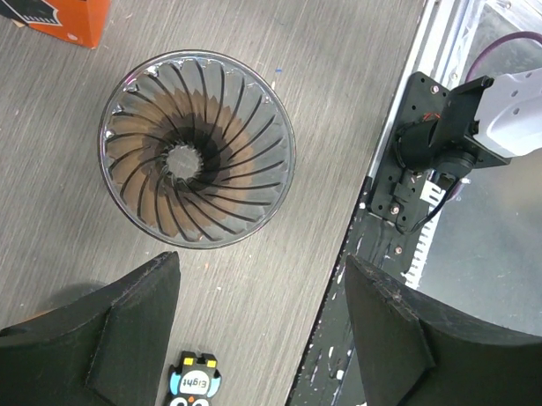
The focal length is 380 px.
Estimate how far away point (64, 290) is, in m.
0.37
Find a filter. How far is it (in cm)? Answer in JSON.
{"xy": [197, 145], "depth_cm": 27.5}
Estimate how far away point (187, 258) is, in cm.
40.9
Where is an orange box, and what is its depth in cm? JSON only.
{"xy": [70, 19], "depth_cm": 31.6}
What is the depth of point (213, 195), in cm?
25.5
